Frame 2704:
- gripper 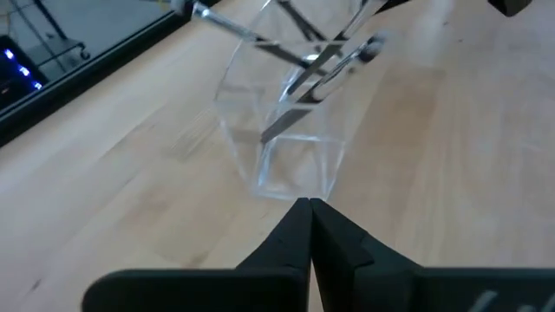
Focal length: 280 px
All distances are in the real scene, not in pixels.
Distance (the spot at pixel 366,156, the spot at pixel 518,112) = 5 inches
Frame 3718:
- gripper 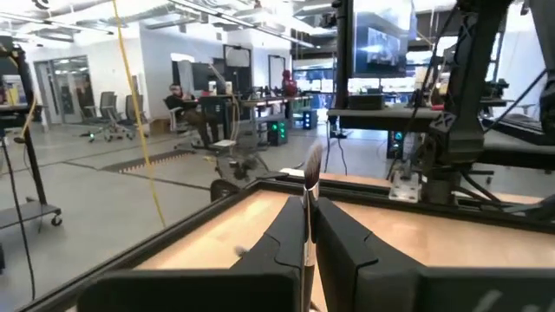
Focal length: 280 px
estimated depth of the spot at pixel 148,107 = 200 inches
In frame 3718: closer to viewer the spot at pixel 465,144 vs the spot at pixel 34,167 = the spot at pixel 465,144
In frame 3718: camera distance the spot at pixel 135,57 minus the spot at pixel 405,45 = 148 inches
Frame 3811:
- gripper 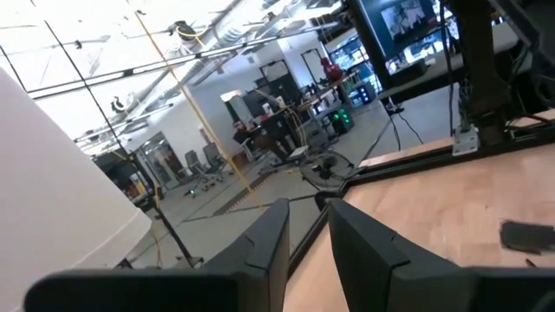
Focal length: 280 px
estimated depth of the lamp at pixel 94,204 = 8 inches
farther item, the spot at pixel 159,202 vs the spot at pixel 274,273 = the spot at pixel 159,202
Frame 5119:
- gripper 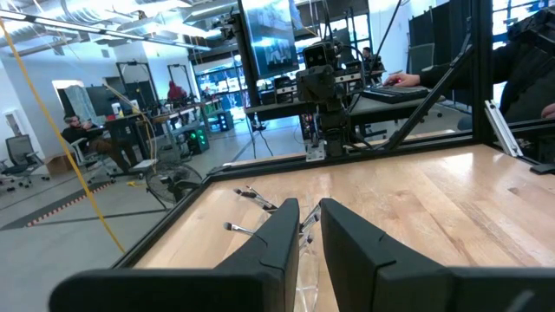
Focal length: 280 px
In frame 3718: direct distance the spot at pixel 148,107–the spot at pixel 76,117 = 53 inches
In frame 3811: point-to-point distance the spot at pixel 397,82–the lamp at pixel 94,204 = 46 inches
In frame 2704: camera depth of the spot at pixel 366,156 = 8 inches
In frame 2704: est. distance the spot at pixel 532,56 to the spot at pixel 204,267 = 13 inches
